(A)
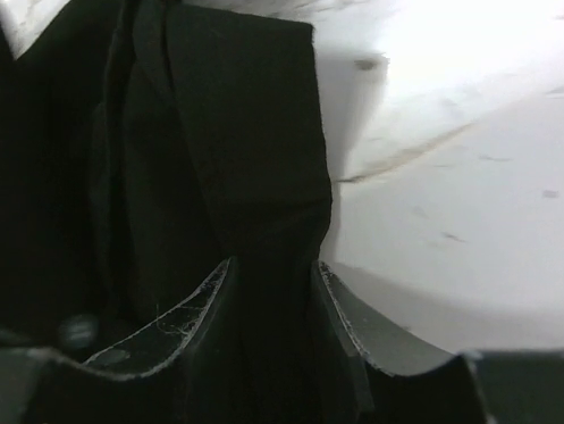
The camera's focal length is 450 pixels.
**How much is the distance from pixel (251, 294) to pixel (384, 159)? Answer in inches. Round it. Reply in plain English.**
Straight line: 2in.

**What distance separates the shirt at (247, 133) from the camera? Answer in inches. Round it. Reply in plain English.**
Looks like 5in.

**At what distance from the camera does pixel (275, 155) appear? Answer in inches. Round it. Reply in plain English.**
It's 5in away.

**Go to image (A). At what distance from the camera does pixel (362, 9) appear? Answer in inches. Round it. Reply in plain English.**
The camera is 5in from pixel (362, 9).

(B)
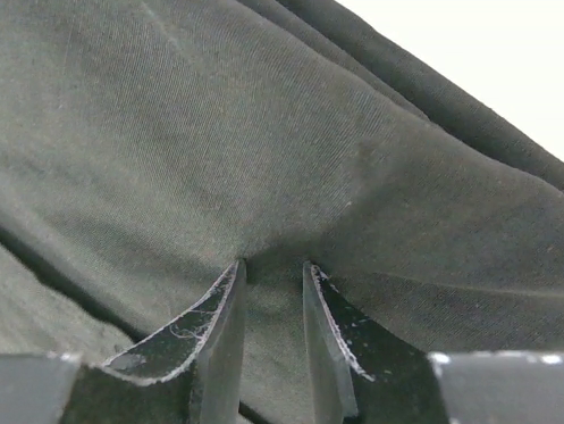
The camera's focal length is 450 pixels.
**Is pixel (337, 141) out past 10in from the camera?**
no

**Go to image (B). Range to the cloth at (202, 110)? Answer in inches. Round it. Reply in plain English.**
Close to 5in.

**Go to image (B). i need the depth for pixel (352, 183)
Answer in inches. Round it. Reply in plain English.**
It's about 5in away.

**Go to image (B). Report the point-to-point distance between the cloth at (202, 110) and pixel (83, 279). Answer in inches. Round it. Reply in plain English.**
It comes to 4in.

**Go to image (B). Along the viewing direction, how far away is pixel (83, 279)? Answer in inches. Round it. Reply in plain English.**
About 7in from the camera.

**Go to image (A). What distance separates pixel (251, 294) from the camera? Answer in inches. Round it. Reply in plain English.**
Approximately 6in.

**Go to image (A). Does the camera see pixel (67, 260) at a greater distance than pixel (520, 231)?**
yes

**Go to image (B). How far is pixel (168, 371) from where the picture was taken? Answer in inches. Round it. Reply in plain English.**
3in.

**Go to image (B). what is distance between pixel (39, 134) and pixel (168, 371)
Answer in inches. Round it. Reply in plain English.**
~4in

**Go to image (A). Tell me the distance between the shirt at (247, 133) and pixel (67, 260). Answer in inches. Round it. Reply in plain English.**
Roughly 4in in a straight line.

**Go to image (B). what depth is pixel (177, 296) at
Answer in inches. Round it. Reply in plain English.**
Close to 6in.

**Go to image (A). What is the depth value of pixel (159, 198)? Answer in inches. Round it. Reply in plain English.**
Around 6in.

